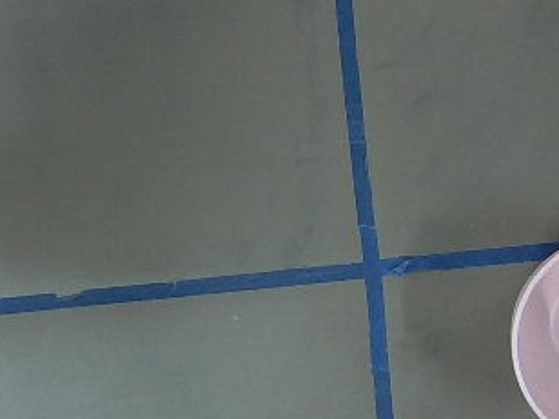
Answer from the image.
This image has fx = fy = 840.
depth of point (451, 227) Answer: roughly 49 cm
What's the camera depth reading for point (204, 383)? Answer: roughly 50 cm
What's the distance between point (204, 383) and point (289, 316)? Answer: roughly 6 cm
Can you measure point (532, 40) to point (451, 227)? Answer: roughly 12 cm
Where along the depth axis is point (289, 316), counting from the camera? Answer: roughly 50 cm
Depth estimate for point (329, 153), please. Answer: roughly 49 cm
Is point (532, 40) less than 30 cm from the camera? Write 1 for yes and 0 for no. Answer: 0
